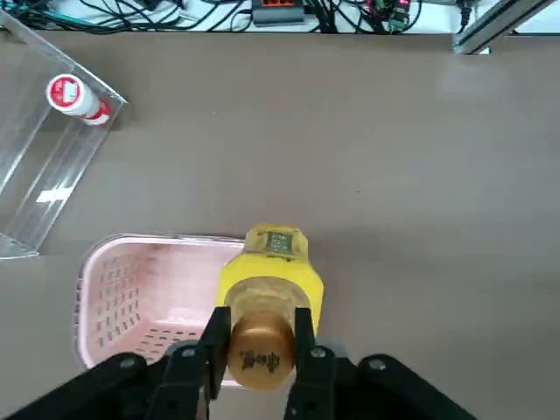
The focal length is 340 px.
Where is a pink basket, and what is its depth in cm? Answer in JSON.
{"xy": [149, 288], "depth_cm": 60.0}
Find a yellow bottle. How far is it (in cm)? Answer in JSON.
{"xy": [271, 280], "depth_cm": 17.9}
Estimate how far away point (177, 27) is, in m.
0.614
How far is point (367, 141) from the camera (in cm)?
64.1
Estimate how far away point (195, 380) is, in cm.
9.4
